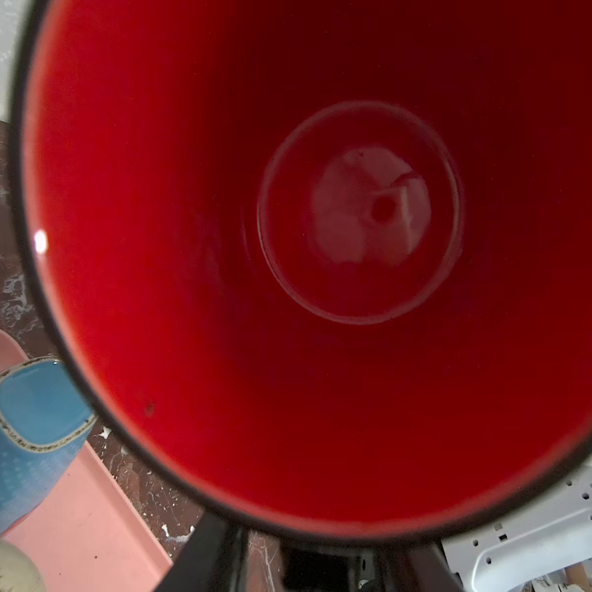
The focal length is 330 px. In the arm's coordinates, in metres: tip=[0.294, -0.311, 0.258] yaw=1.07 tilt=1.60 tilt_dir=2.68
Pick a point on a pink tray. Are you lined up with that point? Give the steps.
Pink tray: pixel (93, 547)
Where the gripper would land if lowered vertically: below the picture
Gap right in the picture ≈ 0.028 m
Gap up in the picture ≈ 0.093 m
Picture right, in the arm's axes = (cos(yaw), sin(yaw)) = (cos(1.07), sin(1.07)) = (0.480, 0.877)
Picture up, in the arm's axes = (-sin(yaw), cos(yaw)) = (-0.877, 0.480)
Move = gap right × picture right + gap up × picture up = 0.028 × (0.480, 0.877) + 0.093 × (-0.877, 0.480) = (-0.068, 0.069) m
Target = tip + move = (0.294, -0.311) + (-0.068, 0.069) = (0.226, -0.242) m
Length of the move = √((-0.068)² + 0.069²) = 0.097 m
Lined up (within 0.02 m)? 0.097 ≥ 0.02, so no
